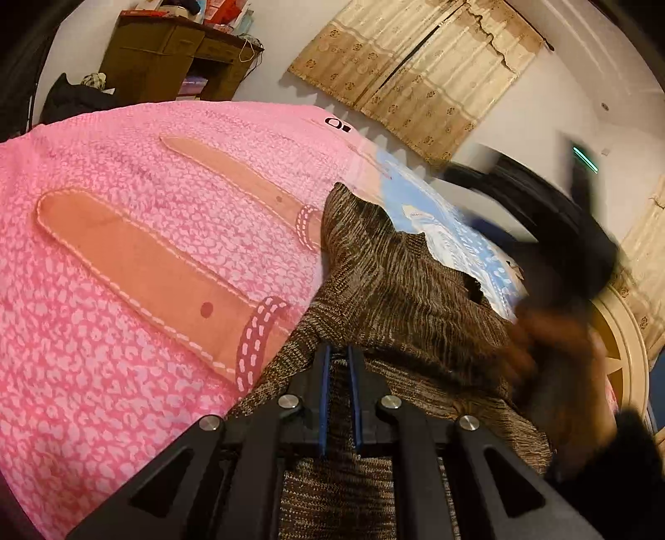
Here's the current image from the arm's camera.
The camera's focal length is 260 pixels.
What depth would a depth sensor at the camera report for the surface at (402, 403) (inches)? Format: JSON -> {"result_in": 3.0}
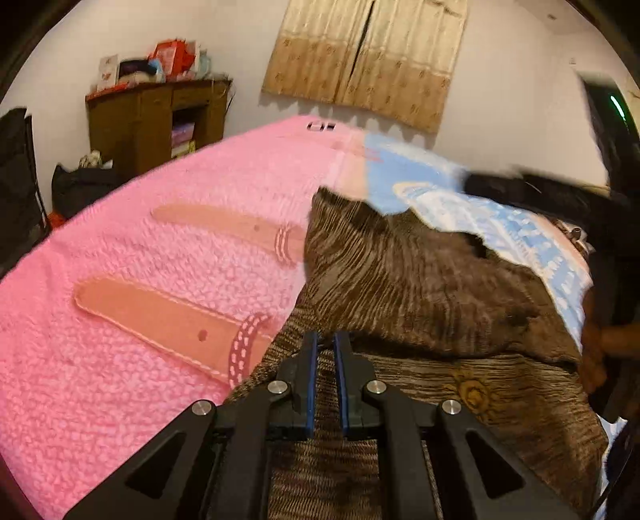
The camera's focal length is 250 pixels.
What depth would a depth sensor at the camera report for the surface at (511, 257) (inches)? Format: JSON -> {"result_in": 12.7}
